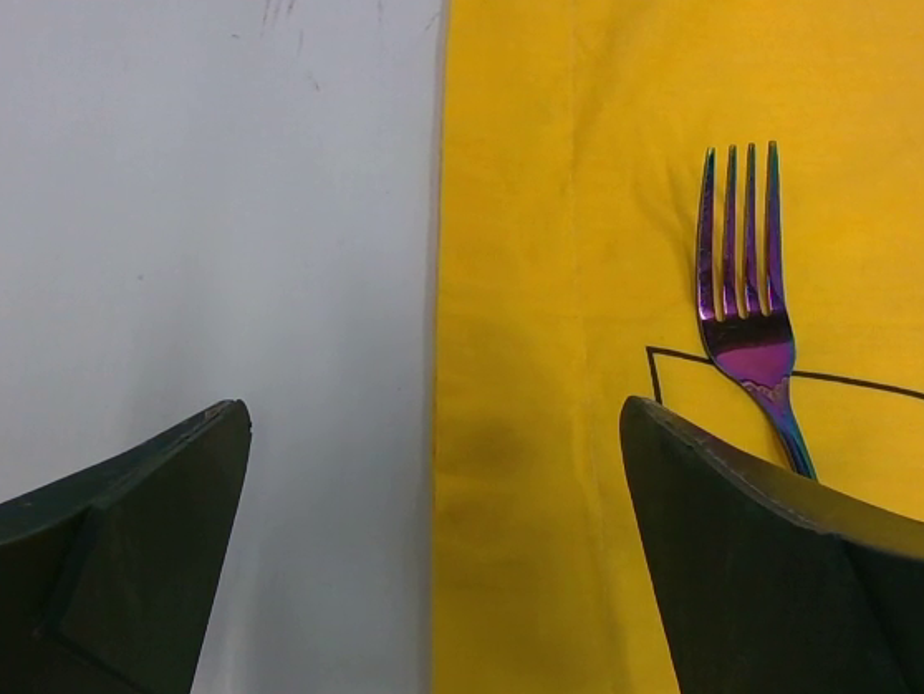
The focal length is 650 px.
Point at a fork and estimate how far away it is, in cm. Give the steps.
Position in the image: (747, 340)
Endpoints: (700, 320), (785, 310)
Span in the image = √((785 − 700)² + (320 − 310)²) = 86 px
Actual span ≈ 2.5 cm
Distance from the camera = focal length × actual span / span in the image = 650 × 2.5 / 86 = 18.9 cm
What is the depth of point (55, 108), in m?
0.22
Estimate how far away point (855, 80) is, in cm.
21.8
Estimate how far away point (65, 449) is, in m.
0.17
